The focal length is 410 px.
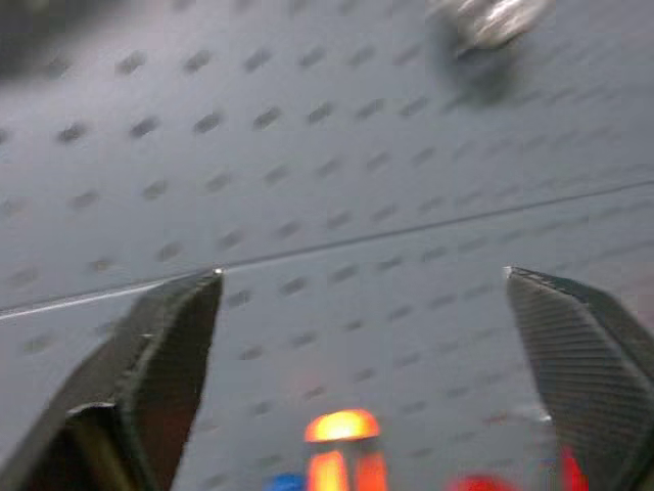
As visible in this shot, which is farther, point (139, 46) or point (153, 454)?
point (139, 46)

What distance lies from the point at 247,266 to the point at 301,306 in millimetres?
36

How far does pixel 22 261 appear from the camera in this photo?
0.168m

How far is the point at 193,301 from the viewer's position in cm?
8.1

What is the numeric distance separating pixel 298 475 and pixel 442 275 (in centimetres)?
13.7

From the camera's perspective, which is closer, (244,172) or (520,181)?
(244,172)

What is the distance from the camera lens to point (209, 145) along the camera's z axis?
0.633 ft

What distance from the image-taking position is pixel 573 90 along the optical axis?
0.893ft

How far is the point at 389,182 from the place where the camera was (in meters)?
0.227

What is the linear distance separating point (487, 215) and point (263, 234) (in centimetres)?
14.2

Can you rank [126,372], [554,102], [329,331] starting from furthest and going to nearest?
[554,102], [329,331], [126,372]

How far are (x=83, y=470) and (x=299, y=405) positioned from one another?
16.5 cm

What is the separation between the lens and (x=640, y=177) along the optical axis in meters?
0.301

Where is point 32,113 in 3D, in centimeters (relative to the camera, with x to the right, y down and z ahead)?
(-12.4, -5.7, 16.7)

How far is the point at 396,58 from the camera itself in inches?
8.76

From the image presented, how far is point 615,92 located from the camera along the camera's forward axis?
288 mm

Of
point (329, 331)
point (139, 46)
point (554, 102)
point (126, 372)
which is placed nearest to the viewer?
point (126, 372)

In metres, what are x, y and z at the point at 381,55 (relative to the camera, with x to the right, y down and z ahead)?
(0.030, -0.106, 0.220)

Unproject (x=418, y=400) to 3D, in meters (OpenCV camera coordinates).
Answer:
(0.055, 0.091, 0.239)

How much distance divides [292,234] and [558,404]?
149mm

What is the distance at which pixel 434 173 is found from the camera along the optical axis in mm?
236

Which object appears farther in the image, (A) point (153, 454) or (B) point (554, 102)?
(B) point (554, 102)
